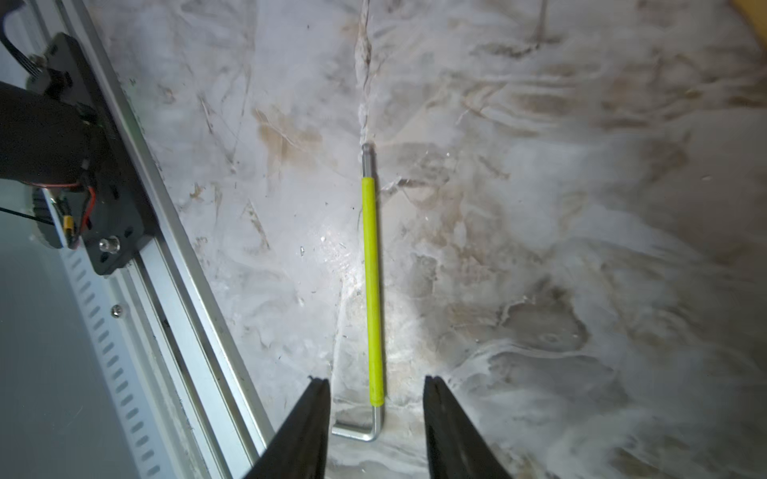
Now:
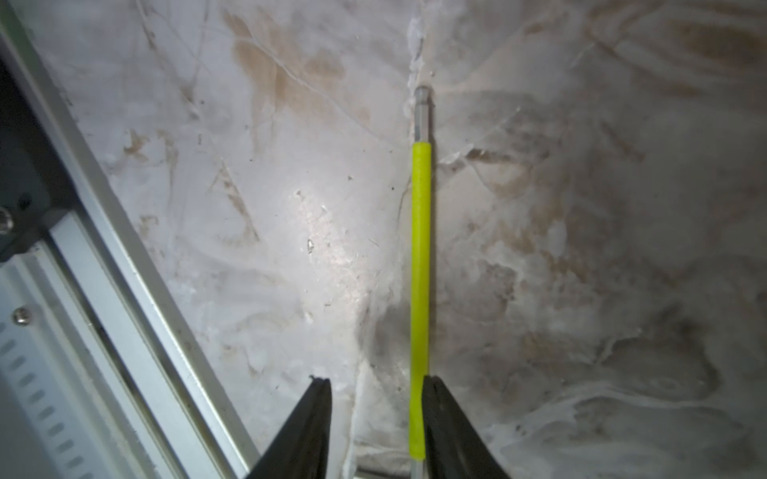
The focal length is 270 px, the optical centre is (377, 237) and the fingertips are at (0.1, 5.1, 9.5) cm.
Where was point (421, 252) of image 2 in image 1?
[370, 248]
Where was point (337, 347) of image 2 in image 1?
[320, 323]
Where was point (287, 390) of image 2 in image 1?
[287, 359]
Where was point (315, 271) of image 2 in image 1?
[305, 268]
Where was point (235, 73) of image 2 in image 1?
[258, 144]
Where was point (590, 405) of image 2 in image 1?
[499, 359]
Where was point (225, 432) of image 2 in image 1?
[243, 398]
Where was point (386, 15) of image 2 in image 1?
[345, 104]
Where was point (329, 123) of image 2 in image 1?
[313, 169]
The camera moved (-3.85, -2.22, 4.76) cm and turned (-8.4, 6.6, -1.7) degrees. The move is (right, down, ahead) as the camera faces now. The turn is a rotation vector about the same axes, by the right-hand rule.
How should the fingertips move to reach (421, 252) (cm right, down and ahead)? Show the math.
Same point in image 1: (370, 248)
Lens distortion: small
With the camera's turn undone = (370, 248) rotated by (8.4, -6.6, 1.7) degrees = (339, 207)
Disparity in x = 339 - 421 = -82 px
Pixels from centre = 339 - 377 = -38 px
Depth = (focal length · move right - pixels from centre · move ahead) / disparity = (270 · (-3.85) - (-38) · 4.76) / (-82) = (-1039.5 - (-180.88)) / (-82) = -858.62 / (-82) = 10.5 cm
Right of the camera = (x - centre x) · depth / focal length = (421 - 377) · 10.5 / 270 = 1.7 cm
Down from the camera = (y - centre y) · depth / focal length = (252 - 237) · 10.5 / 270 = 0.6 cm
From the fingertips = (right, down, depth) - fingertips = (1.7, 0.6, 10.5) - (0.1, 5.1, 9.5) = (1.6, -4.5, 1.0) cm
Is that point where the fingertips would close? no
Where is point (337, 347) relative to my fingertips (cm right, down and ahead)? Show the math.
Same point in image 1: (320, 323)
Lens distortion: small
With the camera's turn undone = (320, 323) rotated by (8.4, -6.6, 1.7) degrees = (287, 281)
Disparity in y = 281 - 347 = -66 px
Pixels from centre = 281 - 237 = 44 px
Depth = (focal length · move down - pixels from centre · move ahead) / disparity = (270 · (-2.22) - 44 · 4.76) / (-66) = (-599.4 - 209.44) / (-66) = -808.84 / (-66) = 12.3 cm
Right of the camera ≈ -1.8 cm
Down from the camera ≈ 4.6 cm
From the fingertips = (right, down, depth) - fingertips = (-1.8, 4.6, 12.3) - (0.1, 5.1, 9.5) = (-1.9, -0.5, 2.8) cm
Is that point where the fingertips would close? no
